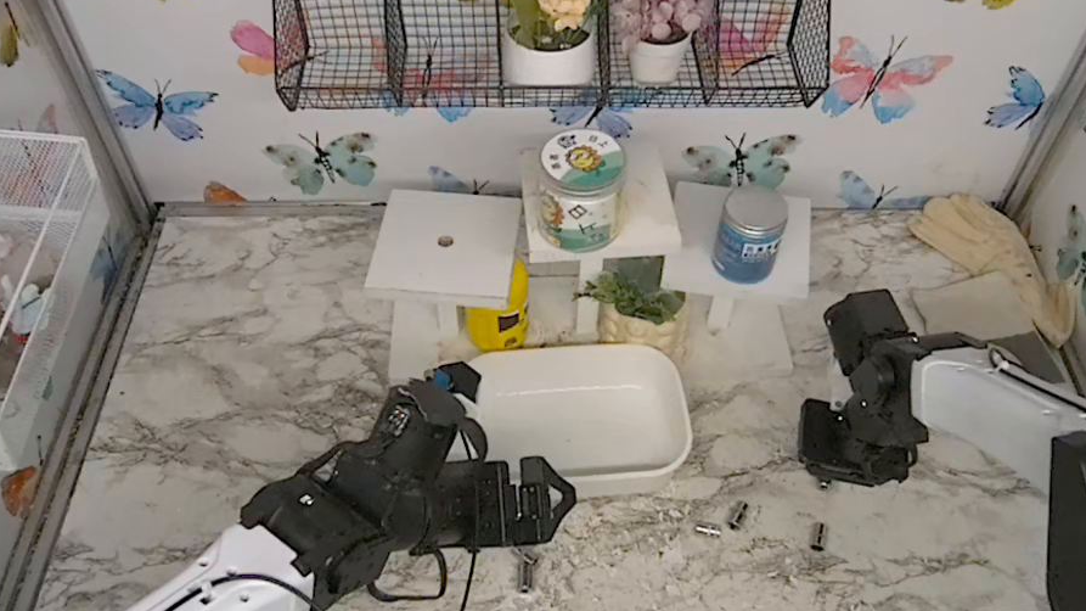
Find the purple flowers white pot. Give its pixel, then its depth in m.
(656, 12), 0.912 m
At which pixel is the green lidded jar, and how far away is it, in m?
(580, 171), 0.830 m
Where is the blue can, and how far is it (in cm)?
(753, 220), 89.9 cm
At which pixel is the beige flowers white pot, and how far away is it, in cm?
(547, 34), 94.3 cm
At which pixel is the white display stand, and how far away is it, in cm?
(454, 270), 96.4 cm
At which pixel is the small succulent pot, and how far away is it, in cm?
(630, 315), 99.6 cm
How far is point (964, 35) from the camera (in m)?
1.058
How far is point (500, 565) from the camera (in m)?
0.922
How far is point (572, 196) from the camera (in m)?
0.830
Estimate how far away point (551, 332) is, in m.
1.090
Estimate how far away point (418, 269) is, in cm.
96.2
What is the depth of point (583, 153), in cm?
84.1
